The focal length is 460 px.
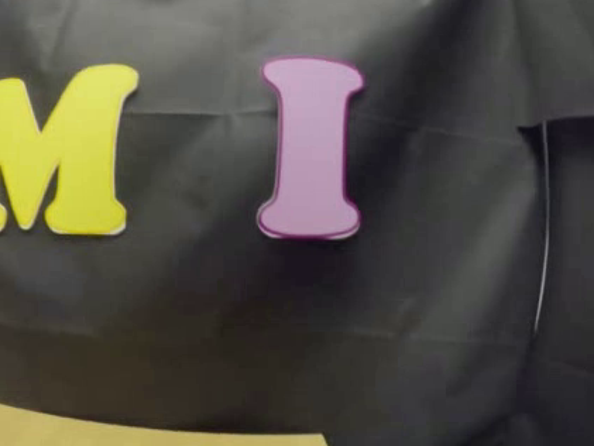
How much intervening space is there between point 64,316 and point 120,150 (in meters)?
0.339

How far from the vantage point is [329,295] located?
76.5 cm

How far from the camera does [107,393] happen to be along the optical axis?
71.5 cm

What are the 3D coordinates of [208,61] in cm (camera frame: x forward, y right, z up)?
(75.7, -14.5, 32.6)

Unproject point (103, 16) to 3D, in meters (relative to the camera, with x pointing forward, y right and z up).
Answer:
(0.751, -0.346, 0.468)

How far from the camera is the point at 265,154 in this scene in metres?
0.750

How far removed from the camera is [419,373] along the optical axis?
0.778 m

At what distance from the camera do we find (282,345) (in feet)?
2.469

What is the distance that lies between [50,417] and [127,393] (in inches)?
6.78

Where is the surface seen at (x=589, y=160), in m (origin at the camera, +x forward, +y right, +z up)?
(0.755, 0.552, 0.164)

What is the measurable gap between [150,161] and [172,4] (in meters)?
0.355

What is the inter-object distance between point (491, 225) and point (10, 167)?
881 millimetres

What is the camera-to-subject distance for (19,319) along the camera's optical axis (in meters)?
0.705

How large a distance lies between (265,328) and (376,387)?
23.5cm

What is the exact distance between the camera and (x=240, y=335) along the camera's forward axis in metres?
0.746

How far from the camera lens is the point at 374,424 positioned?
76.6 centimetres

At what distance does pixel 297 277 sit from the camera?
0.759 metres

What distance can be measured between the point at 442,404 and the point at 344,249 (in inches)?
15.18
